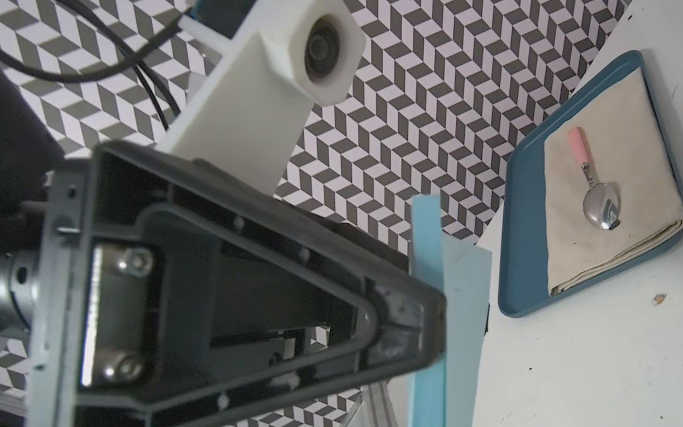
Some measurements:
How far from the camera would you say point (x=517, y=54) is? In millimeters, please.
554
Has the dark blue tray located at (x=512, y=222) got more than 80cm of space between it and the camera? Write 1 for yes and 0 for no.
0
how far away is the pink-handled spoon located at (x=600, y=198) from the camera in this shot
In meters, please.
0.339
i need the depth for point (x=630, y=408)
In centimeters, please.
22.1
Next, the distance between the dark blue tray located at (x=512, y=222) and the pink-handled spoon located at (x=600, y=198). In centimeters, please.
14.8
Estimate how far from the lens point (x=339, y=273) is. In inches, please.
3.5
